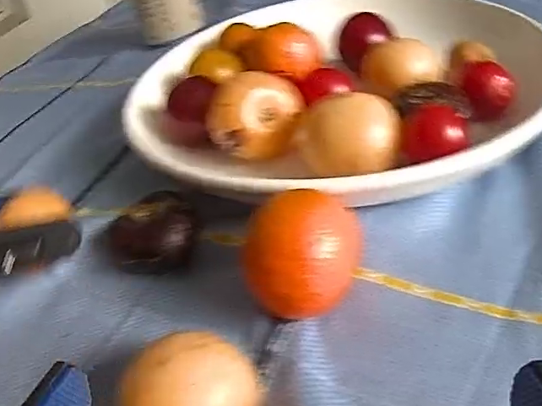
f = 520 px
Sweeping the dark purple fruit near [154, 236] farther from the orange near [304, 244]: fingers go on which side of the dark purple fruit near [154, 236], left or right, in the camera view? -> Right.
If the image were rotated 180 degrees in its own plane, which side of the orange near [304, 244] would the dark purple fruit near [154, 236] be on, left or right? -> Right.
